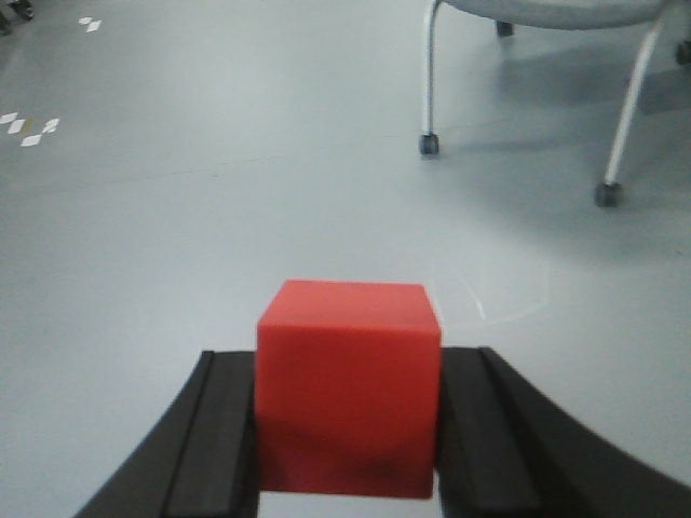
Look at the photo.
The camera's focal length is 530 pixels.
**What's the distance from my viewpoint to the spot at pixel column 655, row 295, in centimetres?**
Maybe 111.0 centimetres.

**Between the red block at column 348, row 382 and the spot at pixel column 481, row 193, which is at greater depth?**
Farther: the spot at pixel column 481, row 193

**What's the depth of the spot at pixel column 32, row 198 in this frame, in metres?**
Estimated at 1.920 metres.

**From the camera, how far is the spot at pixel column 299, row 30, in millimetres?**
Approximately 2146 millimetres.

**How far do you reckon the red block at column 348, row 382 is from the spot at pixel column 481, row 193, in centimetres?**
124.4 centimetres

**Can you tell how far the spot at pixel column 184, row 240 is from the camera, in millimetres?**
I'd say 1495 millimetres.

